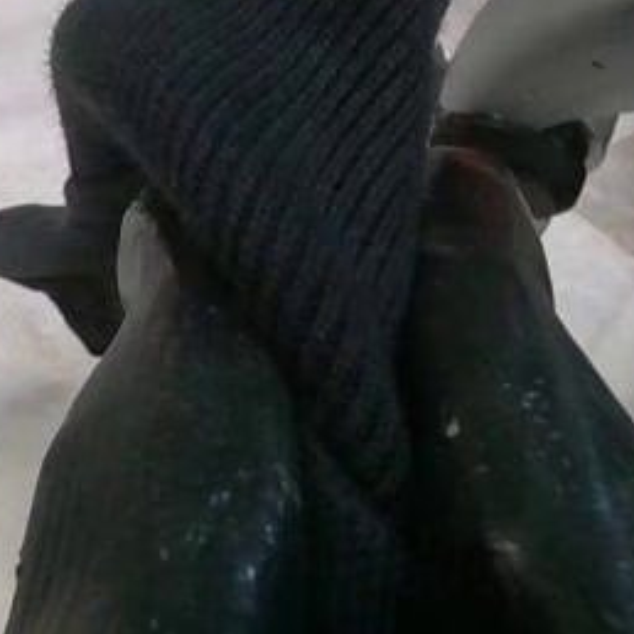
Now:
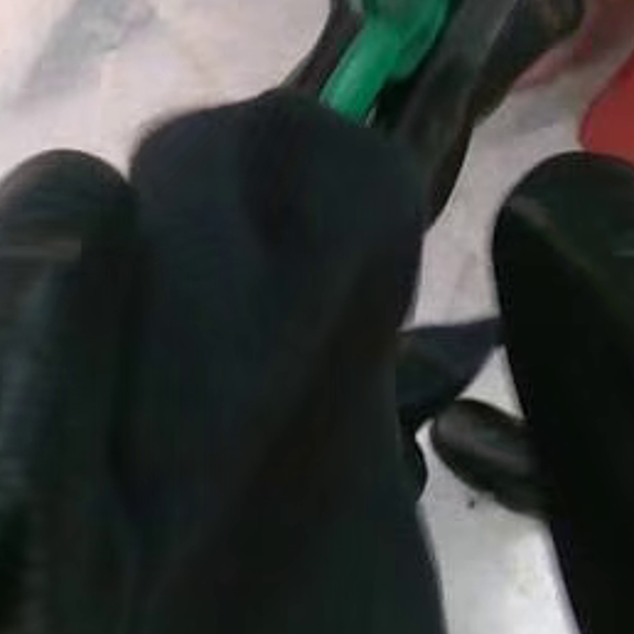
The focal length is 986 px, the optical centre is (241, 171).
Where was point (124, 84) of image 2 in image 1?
out of view
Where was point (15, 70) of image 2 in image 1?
out of view
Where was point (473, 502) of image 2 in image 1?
hidden
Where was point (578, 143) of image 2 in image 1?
out of view
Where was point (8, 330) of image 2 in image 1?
on the gripper
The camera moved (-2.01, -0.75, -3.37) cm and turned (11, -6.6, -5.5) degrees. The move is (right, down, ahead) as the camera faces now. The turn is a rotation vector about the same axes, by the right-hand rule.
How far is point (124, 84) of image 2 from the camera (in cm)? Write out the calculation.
Same point in image 1: out of view, so can't triangulate
Depth: about 96.4 cm
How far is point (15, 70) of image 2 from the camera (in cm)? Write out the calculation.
Same point in image 1: out of view, so can't triangulate
Depth: about 96.8 cm
